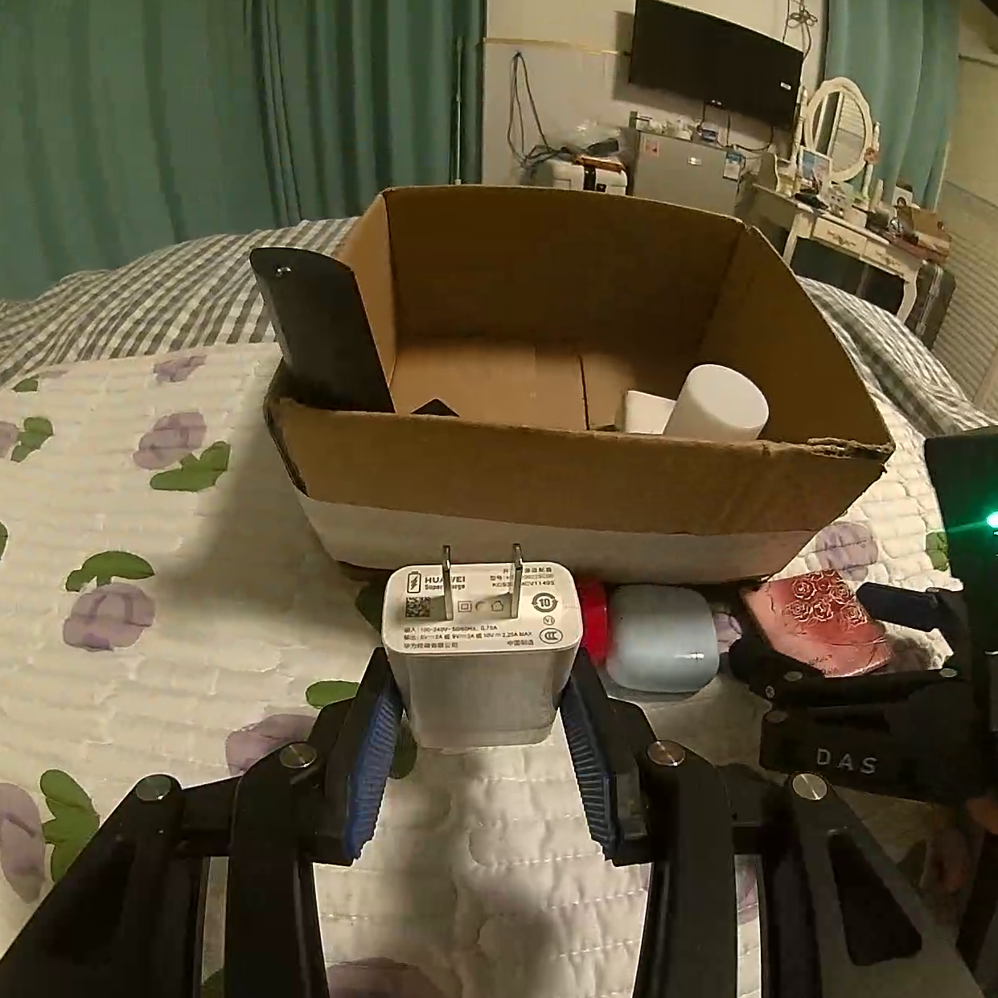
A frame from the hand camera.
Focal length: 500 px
1. Suppose the image is cut down the middle and the two halves trade places. Would the white cylinder near column 719, row 401 then sit in the right-hand half?
No
2. Moving leftward in the image from the white cylinder near column 719, row 401, is the gripper heading toward or away from the white charger plug?
Toward
3. Suppose one were moved onto the camera's line of sight to the other, both keeping their distances. Which of the white charger plug or the white cylinder near column 719, row 401 would do the blocking?
The white charger plug
4. If you packed items into a bag while scanning the picture left to right, would the black remote go in after the white charger plug?
No
